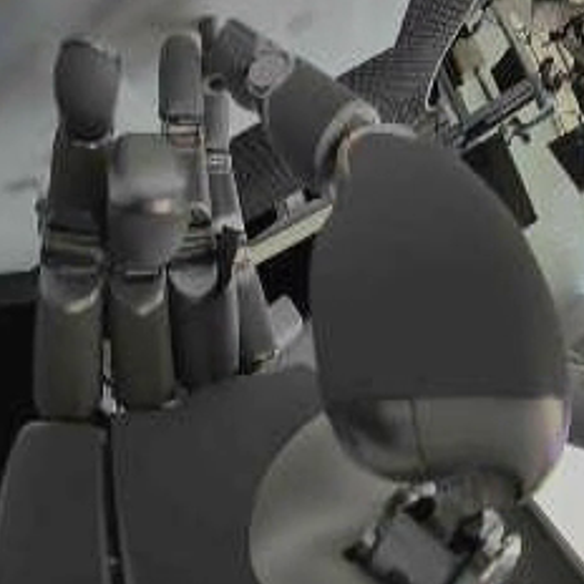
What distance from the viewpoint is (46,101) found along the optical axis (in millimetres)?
107

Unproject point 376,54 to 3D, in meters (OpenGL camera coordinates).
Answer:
(0.068, 0.145, -0.230)

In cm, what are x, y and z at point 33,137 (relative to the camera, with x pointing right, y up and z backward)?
(-12.0, 4.9, -12.1)

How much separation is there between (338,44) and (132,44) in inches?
5.23

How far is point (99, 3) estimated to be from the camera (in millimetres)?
81

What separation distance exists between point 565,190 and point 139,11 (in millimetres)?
4038

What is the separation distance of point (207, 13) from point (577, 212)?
4104mm

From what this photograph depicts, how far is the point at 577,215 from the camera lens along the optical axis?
2.831 metres

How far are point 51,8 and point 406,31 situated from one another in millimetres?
250

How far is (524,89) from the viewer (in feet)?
3.360

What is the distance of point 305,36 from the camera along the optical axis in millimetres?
159

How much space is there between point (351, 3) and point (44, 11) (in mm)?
147

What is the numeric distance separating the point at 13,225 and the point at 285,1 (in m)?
0.212

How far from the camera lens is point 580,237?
286.8 cm

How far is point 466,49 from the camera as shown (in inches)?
43.90

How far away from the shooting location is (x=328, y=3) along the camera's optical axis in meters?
0.140

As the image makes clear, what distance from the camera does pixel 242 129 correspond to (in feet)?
0.806

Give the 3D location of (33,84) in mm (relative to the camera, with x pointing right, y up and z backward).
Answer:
(-100, 56, -95)
